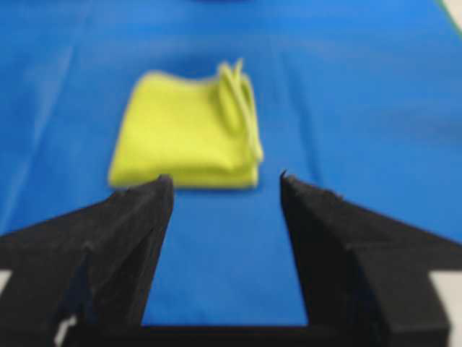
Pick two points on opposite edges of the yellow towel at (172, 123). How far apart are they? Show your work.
True size ≈ 13.5 cm
Endpoints: (123, 123), (257, 124)
Size in the image = √((257 - 123)² + (124 - 123)²) = 134 px
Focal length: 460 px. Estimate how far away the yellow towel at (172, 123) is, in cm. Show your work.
Depth = focal length · true size / size in the image = 460 · 13.5 / 134 = 46.3 cm
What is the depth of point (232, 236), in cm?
37.7
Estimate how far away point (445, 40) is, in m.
0.595
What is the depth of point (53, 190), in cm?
42.4
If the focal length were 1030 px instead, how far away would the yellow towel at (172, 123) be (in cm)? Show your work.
Depth = focal length · true size / size in the image = 1030 · 13.5 / 134 = 103.8 cm
